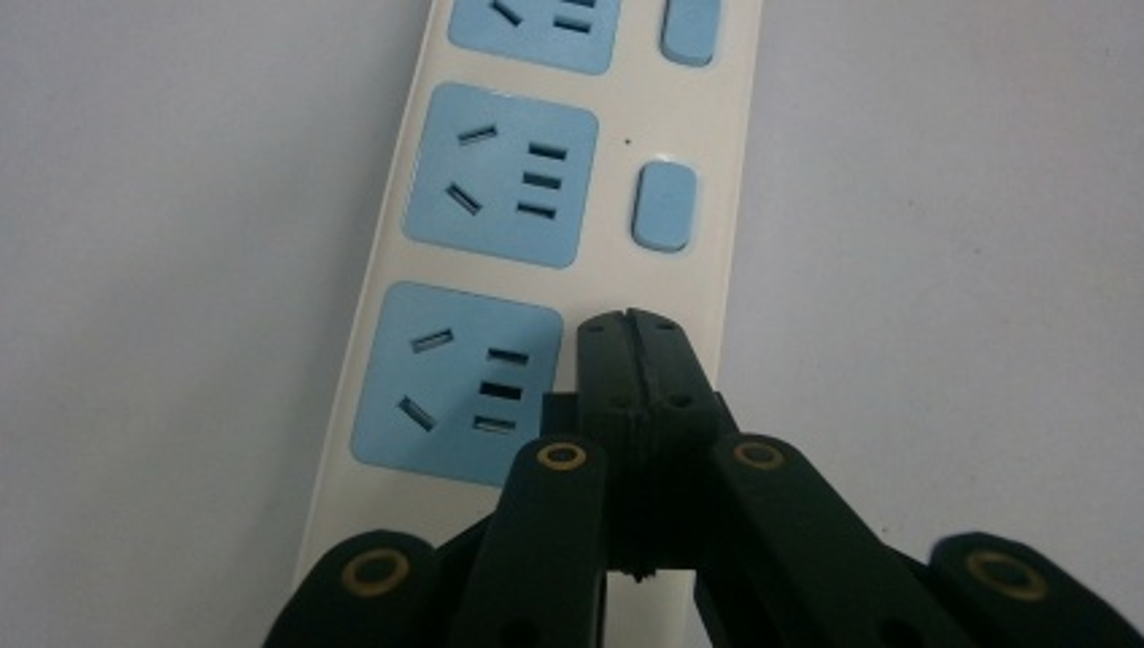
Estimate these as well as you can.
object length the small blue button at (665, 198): 1.8 centimetres
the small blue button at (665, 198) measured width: 1.1 centimetres
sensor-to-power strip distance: 11.7 centimetres
